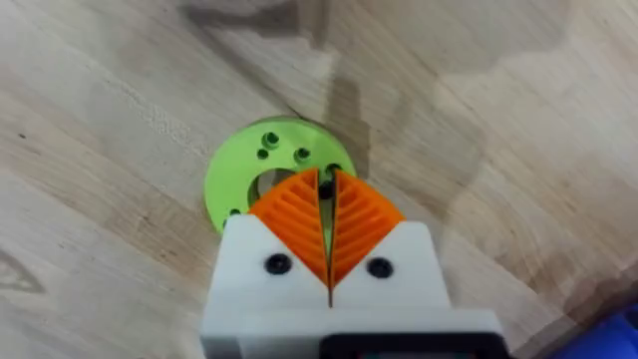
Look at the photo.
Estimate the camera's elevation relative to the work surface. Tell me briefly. It's 0.215 metres up.
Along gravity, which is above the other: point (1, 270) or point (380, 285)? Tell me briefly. Point (380, 285) is higher.
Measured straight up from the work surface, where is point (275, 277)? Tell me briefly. It's 0.120 metres up.
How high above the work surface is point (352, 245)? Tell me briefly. It's 0.105 metres up.
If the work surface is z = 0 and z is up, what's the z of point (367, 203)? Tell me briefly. Its height is 0.081 metres.
